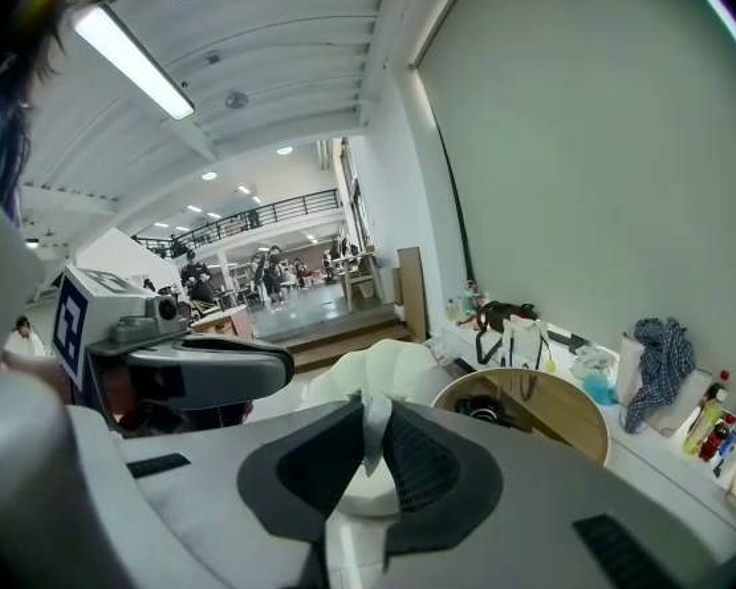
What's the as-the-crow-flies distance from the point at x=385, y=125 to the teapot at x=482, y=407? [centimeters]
229.9 cm.

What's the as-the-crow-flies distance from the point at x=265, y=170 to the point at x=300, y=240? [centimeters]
212.5 cm.

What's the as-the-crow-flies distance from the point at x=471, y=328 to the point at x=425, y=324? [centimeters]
68.1 cm.

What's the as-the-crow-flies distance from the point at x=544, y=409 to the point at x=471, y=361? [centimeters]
64.5 cm.

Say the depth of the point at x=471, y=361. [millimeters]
1318 mm.

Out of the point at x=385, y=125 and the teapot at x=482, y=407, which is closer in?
The teapot at x=482, y=407.

